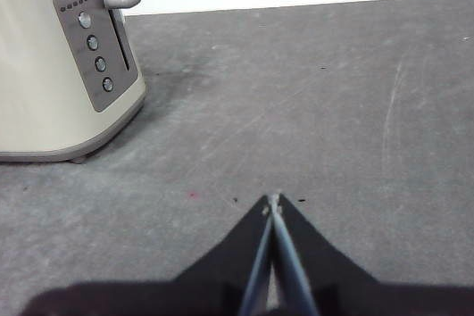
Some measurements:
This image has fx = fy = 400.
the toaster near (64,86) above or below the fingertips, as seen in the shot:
Above.
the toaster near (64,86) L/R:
Left.
